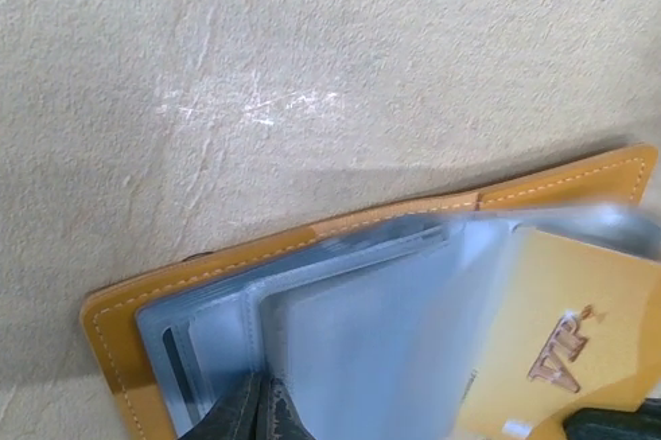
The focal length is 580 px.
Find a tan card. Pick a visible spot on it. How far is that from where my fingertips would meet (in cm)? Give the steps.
Where the fingertips would meet: pixel (259, 387), depth ≈ 14.8 cm
Tan card: pixel (603, 312), depth ≈ 15.9 cm
Forward = object depth - fingertip depth = 15.9 - 14.8 = 1.1 cm
Right of the fingertips ≈ 9.5 cm
Down from the fingertips ≈ -1.8 cm
Total distance = √(forward² + right² + down²) = √(1.1² + 9.5² + (-1.8)²) = 9.7 cm
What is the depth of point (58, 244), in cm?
11.9
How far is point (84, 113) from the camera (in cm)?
10.6
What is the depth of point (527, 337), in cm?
17.1
